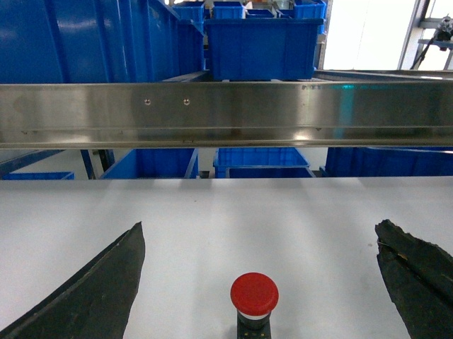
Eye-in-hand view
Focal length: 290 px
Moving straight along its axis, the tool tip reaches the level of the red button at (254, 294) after 7.3 centimeters.
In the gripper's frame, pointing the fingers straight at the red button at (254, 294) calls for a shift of 0.9 centimeters to the right and 12.8 centimeters down.
